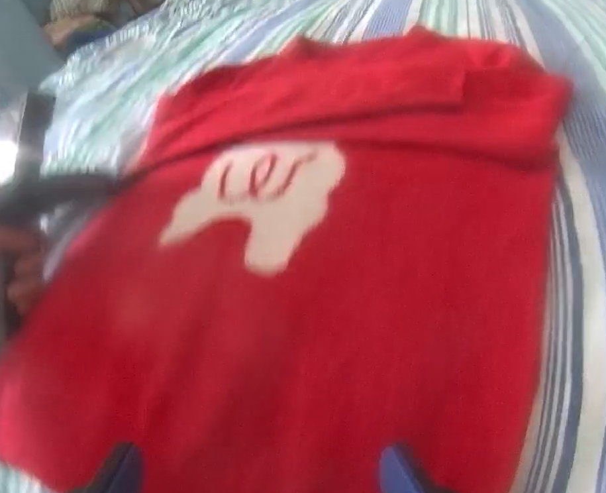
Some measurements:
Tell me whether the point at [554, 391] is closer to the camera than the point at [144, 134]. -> yes
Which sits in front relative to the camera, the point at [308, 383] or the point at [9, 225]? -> the point at [308, 383]
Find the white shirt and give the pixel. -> I don't see a white shirt.
